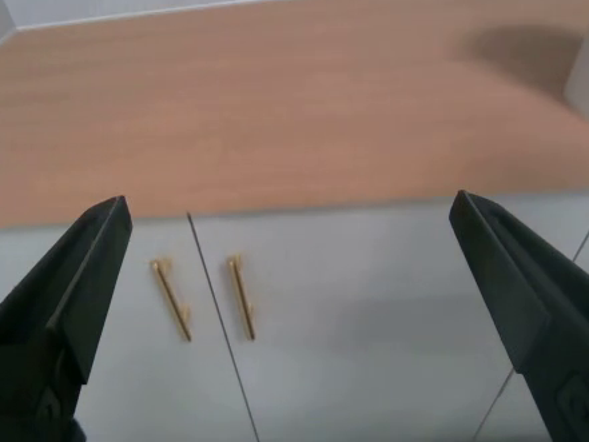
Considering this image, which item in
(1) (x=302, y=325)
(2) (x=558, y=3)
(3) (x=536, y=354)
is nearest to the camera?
(3) (x=536, y=354)

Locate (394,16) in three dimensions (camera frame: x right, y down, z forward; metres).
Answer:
(0.163, -0.338, 0.733)

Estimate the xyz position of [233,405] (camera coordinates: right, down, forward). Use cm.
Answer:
(-11.4, 33.7, 77.8)

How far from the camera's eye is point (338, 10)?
0.786m

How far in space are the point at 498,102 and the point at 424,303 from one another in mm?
244

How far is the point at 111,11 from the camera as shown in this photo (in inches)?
33.25

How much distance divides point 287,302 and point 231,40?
0.436 meters

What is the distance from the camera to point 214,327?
57.2 cm

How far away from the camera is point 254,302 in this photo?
0.529 meters

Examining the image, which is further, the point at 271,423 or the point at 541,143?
the point at 271,423

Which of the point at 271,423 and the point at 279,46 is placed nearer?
the point at 279,46

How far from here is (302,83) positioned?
557 millimetres

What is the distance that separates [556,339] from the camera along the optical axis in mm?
87

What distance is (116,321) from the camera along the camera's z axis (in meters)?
0.554

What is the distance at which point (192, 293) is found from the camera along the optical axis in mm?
511

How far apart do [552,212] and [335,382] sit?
0.419m

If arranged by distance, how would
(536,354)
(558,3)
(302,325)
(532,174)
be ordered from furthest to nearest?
(558,3) → (302,325) → (532,174) → (536,354)

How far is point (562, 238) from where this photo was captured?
1.522ft

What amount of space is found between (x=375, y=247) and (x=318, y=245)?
60mm

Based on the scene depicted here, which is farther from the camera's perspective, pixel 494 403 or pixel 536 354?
pixel 494 403

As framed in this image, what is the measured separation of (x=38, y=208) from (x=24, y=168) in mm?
83

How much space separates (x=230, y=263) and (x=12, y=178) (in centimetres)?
25.0

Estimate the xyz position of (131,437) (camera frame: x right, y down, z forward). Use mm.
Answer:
(-368, 487, 935)
